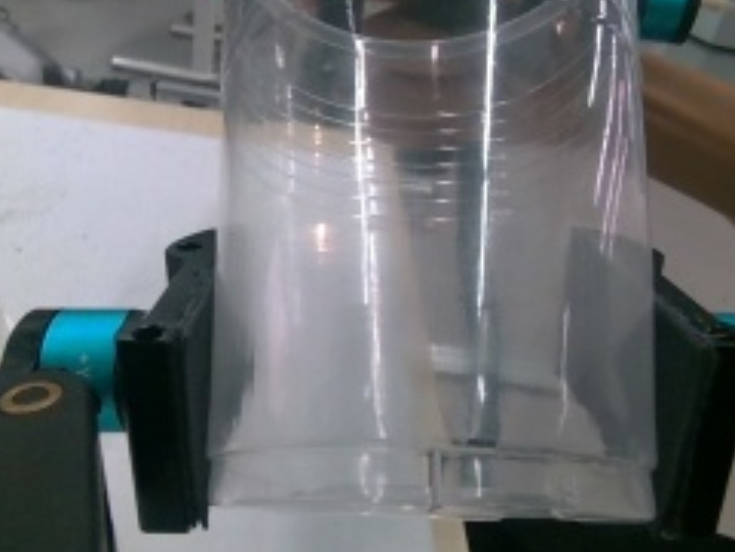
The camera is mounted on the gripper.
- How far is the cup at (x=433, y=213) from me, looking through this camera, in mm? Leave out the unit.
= 79
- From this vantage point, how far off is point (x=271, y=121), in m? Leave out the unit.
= 0.08
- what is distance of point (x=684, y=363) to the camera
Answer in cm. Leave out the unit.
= 8
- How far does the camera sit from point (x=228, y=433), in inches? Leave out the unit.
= 3
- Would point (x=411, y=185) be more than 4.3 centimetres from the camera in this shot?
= Yes.
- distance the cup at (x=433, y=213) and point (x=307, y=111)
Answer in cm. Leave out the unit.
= 2
